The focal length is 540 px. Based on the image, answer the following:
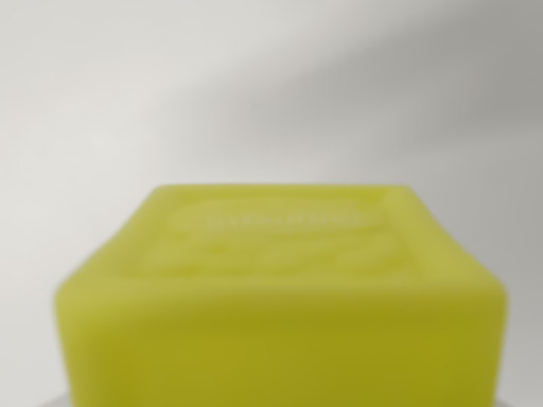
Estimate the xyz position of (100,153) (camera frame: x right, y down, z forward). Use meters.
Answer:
(-0.084, -0.025, 0.269)

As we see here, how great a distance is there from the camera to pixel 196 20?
251mm

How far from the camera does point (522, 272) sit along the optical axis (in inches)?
10.88

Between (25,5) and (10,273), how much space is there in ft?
0.441

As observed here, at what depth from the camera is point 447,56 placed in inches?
9.86

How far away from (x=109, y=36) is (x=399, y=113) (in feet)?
0.459

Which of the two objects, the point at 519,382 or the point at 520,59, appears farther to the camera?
the point at 519,382

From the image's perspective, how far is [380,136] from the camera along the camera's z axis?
0.856ft

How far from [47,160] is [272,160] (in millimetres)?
111

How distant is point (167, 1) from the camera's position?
9.81 inches

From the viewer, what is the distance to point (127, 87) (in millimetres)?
260

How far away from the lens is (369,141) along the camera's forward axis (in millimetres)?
262

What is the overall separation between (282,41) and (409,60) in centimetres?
6.0

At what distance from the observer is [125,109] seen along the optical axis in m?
0.263

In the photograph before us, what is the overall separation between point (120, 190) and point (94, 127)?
3.3 cm

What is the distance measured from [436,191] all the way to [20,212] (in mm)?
210

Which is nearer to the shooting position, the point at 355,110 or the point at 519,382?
the point at 355,110

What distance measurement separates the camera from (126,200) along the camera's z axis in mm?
275

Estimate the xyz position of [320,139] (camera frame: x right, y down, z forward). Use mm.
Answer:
(24, -31, 262)

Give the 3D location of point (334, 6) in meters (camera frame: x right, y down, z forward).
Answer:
(0.029, -0.089, 0.247)

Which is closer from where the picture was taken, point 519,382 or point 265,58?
point 265,58
